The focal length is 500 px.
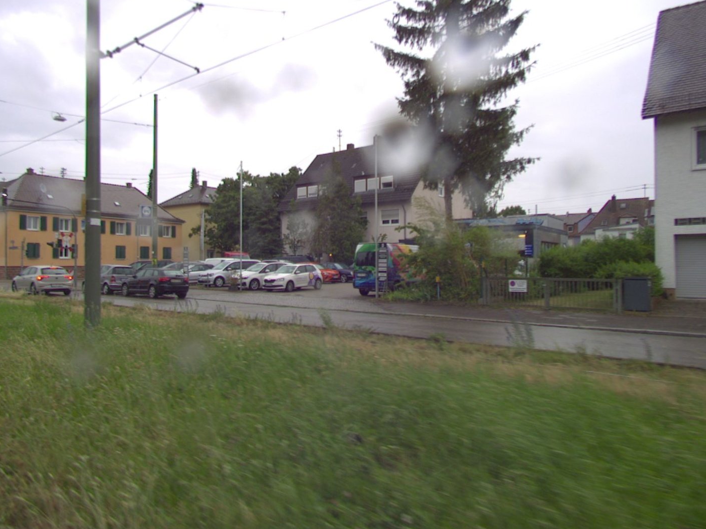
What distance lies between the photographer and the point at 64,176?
56512 mm

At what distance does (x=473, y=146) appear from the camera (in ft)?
66.9

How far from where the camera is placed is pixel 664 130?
1754 centimetres

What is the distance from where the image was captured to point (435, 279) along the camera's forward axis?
1957 cm

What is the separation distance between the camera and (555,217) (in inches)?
1791

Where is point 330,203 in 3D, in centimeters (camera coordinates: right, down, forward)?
(-204, -532, 4454)

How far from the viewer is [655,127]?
57.9ft

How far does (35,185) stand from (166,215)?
48.9ft

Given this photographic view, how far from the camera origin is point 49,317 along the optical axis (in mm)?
9392

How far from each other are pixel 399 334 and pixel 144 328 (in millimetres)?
5287

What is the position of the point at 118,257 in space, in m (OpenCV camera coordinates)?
(-26.56, -0.73, 55.24)

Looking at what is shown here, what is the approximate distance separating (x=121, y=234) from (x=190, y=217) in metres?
14.4

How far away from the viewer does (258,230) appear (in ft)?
154

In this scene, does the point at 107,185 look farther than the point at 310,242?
Yes

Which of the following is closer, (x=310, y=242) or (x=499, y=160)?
(x=499, y=160)

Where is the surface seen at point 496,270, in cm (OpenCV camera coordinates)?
(554, 24, 1980)

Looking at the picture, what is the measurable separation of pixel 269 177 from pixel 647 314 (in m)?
49.0

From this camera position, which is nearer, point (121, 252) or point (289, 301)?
point (289, 301)

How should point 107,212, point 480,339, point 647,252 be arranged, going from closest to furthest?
point 480,339 < point 647,252 < point 107,212

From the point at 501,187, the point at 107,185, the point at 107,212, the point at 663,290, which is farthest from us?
the point at 107,185

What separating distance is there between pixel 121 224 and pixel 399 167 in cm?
3231

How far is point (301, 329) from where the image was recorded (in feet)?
35.1

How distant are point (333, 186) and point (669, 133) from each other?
30234mm
